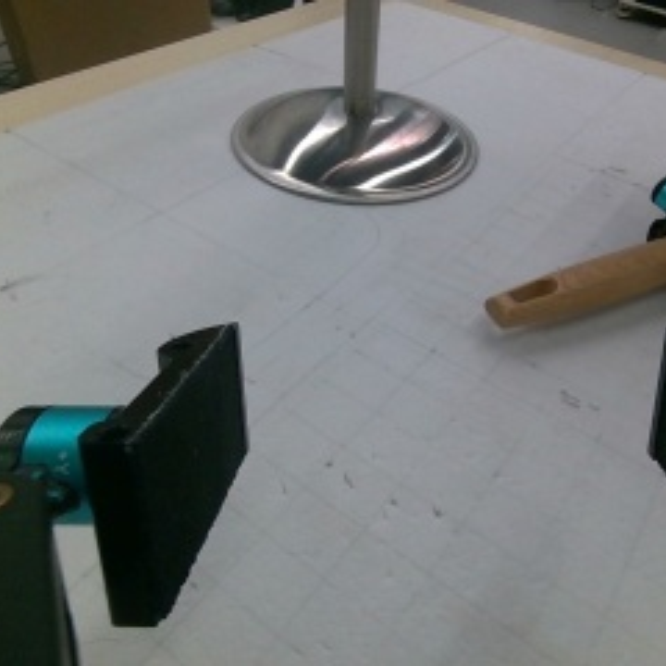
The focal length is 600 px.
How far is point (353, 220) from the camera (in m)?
0.309
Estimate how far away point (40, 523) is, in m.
0.060
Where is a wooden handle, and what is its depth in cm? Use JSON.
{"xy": [625, 273], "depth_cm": 26.5}
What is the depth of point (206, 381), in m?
0.092
